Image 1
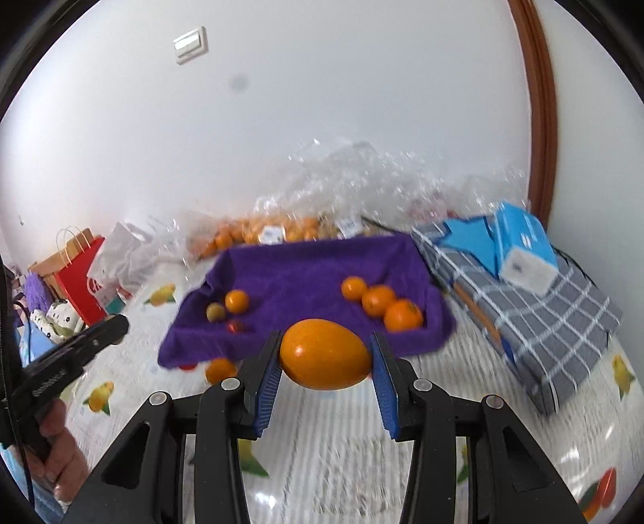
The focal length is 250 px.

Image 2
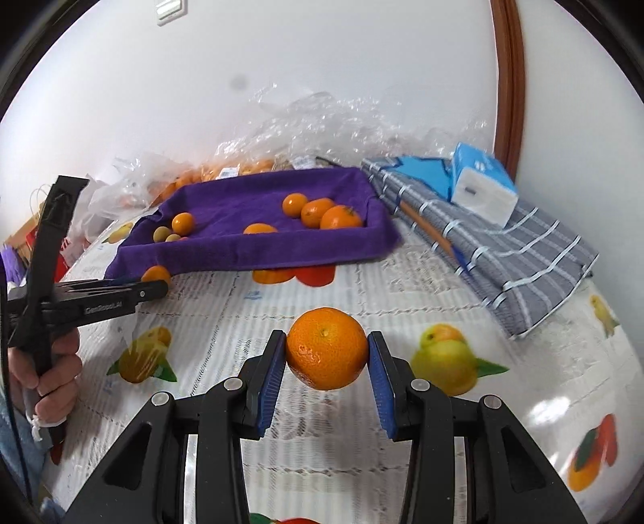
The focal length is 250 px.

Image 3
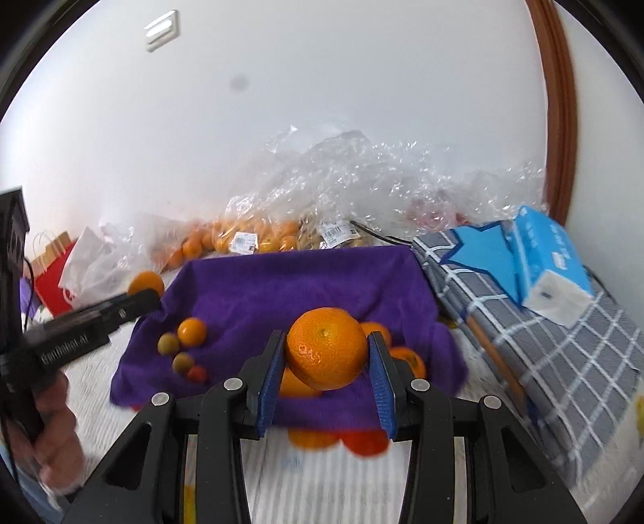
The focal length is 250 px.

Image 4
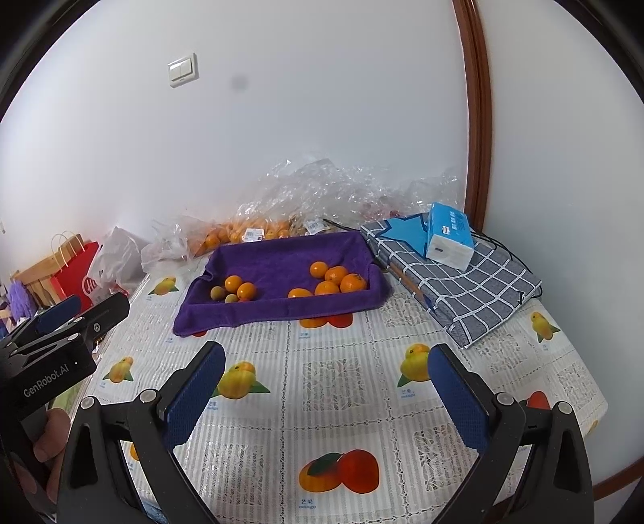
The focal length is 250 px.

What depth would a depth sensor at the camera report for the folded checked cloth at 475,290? around 37.2 cm
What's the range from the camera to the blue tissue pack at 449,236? around 40.2 cm
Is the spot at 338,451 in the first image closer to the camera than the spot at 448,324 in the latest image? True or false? true
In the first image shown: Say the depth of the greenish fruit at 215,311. around 31.5 cm
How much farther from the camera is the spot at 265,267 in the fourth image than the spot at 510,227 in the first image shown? 22.8 cm
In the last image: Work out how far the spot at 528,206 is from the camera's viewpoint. around 44.3 cm
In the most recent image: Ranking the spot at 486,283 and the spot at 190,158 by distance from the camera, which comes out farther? the spot at 190,158
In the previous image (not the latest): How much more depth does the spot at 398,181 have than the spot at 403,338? around 15.9 cm
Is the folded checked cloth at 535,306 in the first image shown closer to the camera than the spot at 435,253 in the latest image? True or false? true
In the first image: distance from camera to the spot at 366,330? around 27.7 cm
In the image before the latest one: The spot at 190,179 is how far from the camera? around 43.6 cm
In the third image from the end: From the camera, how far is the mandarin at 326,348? around 9.7 cm
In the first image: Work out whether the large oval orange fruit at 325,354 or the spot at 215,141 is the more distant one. the spot at 215,141
